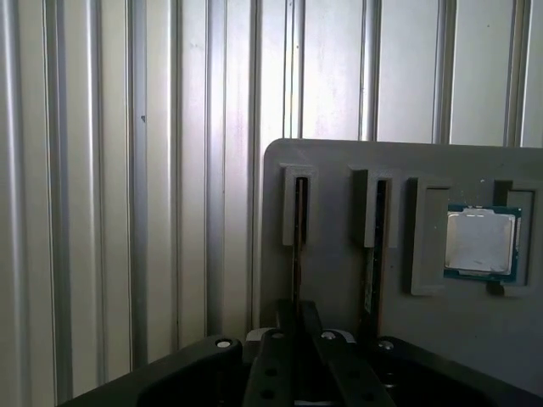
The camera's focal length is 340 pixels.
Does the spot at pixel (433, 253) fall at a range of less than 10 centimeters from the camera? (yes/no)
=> no
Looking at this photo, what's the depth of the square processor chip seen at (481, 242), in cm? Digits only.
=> 16.1
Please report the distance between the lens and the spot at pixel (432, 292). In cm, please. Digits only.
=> 16.1
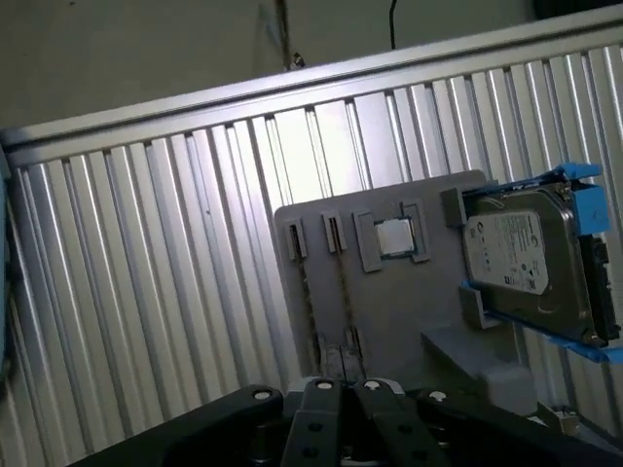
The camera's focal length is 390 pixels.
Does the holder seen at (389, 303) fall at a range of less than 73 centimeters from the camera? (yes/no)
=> yes
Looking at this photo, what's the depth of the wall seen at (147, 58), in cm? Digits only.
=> 104.8
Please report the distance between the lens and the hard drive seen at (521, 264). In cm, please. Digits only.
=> 27.5
